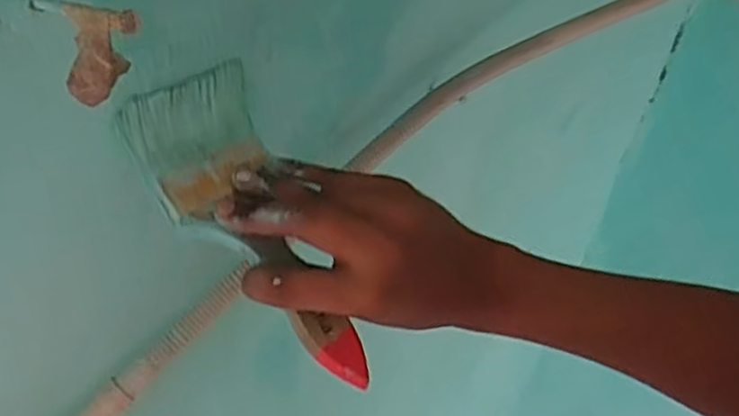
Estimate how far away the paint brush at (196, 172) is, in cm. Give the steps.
Edges: (223, 62), (362, 389)
Physical span across the line of sight ≈ 18.5 cm
Span in the image = √((362 − 223)² + (389 − 62)²) = 355 px
Focal length ≈ 720 px
Depth = focal length × physical span ÷ span in the image = 720 × 18.5 ÷ 355 = 37.5 cm
